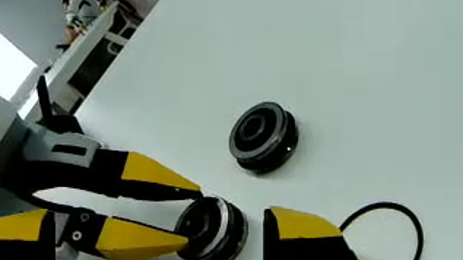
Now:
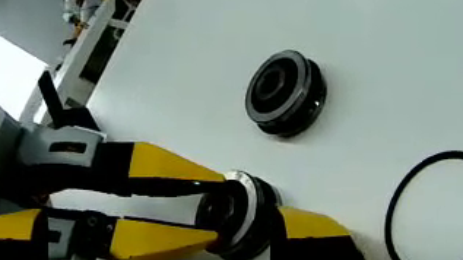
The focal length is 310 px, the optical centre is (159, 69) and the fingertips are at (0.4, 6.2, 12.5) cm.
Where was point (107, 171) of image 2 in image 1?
[101, 173]
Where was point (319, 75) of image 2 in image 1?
[293, 126]
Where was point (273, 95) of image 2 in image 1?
[253, 138]
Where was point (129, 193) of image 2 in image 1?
[117, 195]
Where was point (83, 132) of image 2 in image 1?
[83, 138]
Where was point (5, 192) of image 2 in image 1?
[6, 181]
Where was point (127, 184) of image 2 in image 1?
[117, 186]
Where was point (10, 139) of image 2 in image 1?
[18, 136]
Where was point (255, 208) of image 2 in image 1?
[226, 227]
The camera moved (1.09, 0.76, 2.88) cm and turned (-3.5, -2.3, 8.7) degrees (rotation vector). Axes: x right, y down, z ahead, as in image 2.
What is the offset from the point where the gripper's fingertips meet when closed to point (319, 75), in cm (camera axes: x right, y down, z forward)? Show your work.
Same point in image 1: (293, 126)
Lens distortion: too large to triangulate
Depth by eye ≈ 13.6 cm
Right of the camera ≈ 7.7 cm
Down from the camera ≈ 0.3 cm
Offset = (right, down, depth) - fingertips = (7.7, 0.3, 13.6) - (0.4, 6.2, 12.5) = (7.3, -5.9, 1.1) cm
Would the fingertips close on that exact spot? no
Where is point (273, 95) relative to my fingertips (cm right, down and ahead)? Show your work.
Same point in image 1: (253, 138)
Lens distortion: small
With the camera's turn undone = (253, 138) rotated by (3.5, 2.3, -8.7) degrees = (274, 103)
Shift in y = 103 - 95 = 8 px, too small to triangulate
Depth by eye ≈ 14.0 cm
Right of the camera ≈ 5.4 cm
Down from the camera ≈ 1.3 cm
Offset = (right, down, depth) - fingertips = (5.4, 1.3, 14.0) - (0.4, 6.2, 12.5) = (5.0, -4.9, 1.5) cm
Would the fingertips close on that exact spot? no
